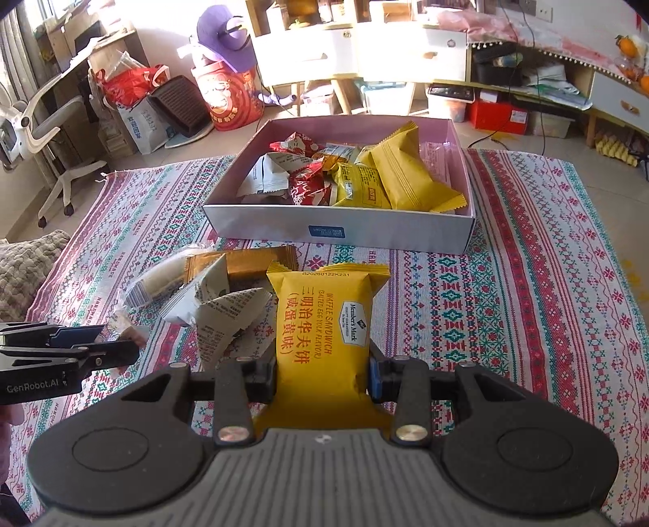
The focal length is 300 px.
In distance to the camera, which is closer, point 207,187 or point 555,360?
point 555,360

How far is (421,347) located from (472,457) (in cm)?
17.0

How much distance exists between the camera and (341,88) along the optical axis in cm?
102.4

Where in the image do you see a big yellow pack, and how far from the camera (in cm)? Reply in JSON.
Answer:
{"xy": [410, 174], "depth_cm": 24.0}

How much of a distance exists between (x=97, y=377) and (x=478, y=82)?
1.278 metres

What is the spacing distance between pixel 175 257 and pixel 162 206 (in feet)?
0.503

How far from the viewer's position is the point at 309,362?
105mm

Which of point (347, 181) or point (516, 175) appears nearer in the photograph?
point (347, 181)

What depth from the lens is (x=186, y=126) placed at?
3.962 feet

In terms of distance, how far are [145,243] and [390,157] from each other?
30.8 centimetres

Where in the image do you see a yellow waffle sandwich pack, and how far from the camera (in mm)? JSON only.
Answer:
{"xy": [324, 323], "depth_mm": 113}

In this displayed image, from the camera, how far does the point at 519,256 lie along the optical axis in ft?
0.783

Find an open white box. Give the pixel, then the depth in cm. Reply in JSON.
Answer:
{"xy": [336, 231], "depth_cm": 26.3}

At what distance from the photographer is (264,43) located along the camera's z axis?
0.863 meters

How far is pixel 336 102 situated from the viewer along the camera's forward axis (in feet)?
3.685

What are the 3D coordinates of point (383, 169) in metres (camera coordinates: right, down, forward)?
(0.057, -0.098, 0.262)

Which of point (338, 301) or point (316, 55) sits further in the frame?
point (316, 55)

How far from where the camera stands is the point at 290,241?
29.3 cm

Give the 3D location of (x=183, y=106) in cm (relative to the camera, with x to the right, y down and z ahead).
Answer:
(-67.0, -82.1, 118.6)

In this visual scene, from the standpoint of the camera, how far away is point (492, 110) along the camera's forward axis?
2.917 feet
